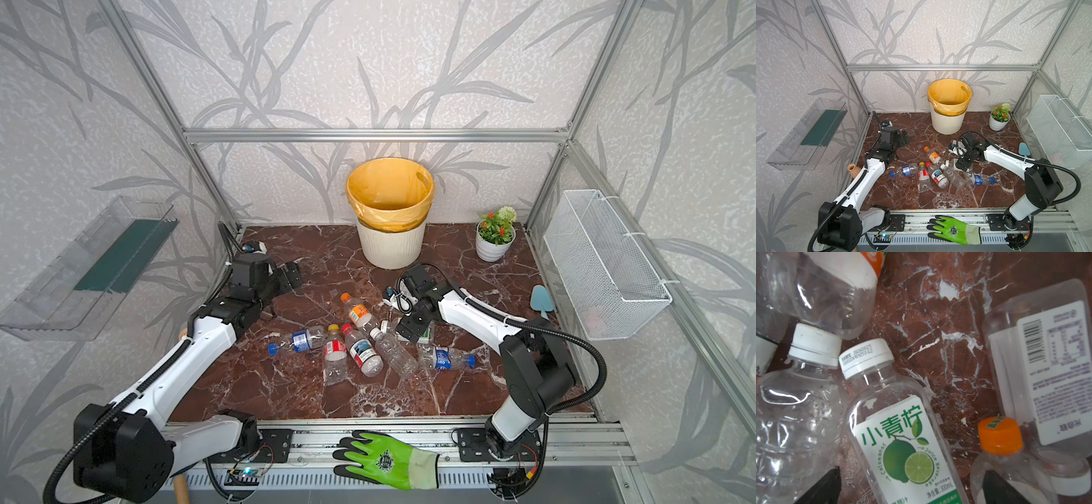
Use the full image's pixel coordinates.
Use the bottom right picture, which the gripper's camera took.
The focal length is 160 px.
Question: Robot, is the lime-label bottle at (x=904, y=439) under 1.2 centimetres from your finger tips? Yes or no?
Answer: no

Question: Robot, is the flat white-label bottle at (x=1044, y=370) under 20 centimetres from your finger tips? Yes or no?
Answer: yes

